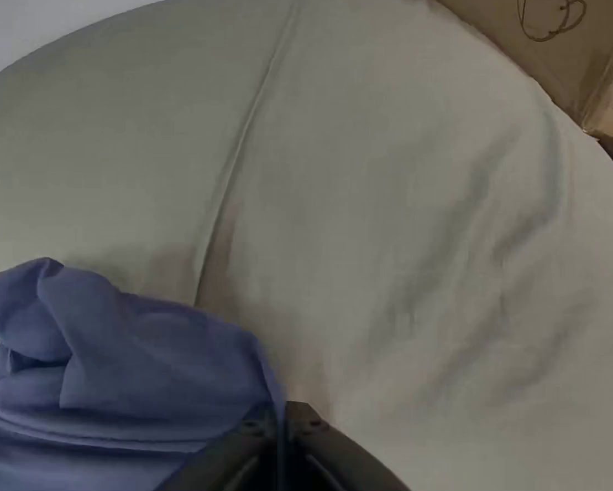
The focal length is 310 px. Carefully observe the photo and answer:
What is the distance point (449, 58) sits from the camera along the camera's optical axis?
12.48 inches

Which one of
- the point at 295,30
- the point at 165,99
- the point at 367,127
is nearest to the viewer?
the point at 367,127

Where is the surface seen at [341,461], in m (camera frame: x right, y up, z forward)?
(0.010, -0.053, 0.066)

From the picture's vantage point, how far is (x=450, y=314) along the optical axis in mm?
150

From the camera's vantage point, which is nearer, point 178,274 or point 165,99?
point 178,274

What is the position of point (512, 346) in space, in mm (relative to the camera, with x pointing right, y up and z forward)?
(112, -50, 141)

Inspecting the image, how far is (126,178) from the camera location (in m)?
0.201

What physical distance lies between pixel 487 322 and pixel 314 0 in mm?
544

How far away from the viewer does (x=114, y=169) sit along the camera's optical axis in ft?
0.681

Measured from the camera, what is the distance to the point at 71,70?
1.134 feet

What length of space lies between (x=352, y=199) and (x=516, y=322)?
12.0cm

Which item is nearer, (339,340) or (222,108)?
(339,340)

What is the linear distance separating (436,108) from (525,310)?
0.183 meters

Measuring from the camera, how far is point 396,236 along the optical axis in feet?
0.571

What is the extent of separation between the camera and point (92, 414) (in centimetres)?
9.9

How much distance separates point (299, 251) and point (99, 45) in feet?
1.785

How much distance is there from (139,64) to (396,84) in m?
0.298

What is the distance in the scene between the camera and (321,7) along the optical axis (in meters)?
0.409

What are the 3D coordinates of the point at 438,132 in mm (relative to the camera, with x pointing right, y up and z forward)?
(105, 90, 228)

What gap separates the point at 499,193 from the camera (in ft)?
0.647

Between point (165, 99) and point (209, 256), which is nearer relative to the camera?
point (209, 256)

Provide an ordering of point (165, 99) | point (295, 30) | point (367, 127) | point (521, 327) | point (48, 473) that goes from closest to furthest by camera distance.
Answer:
point (48, 473) → point (521, 327) → point (367, 127) → point (165, 99) → point (295, 30)

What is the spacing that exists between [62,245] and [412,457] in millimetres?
241
